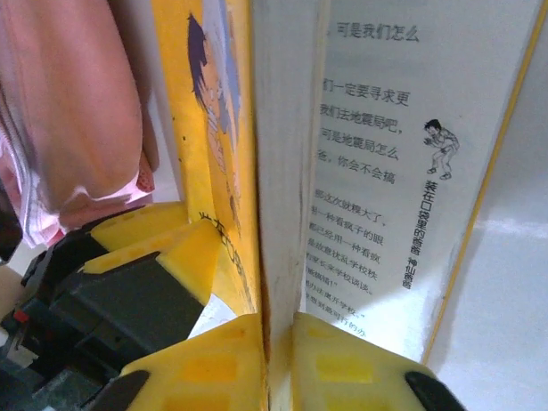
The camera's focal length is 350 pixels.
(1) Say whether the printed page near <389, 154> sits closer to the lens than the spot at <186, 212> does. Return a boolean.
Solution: True
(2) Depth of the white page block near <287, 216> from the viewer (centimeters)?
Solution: It's 8.0cm away.
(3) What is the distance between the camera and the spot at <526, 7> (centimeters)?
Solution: Maybe 7.9cm.
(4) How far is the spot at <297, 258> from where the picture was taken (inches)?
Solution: Looks like 3.4in.
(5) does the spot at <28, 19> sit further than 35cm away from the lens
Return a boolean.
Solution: False
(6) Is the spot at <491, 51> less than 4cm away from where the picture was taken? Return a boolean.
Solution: False
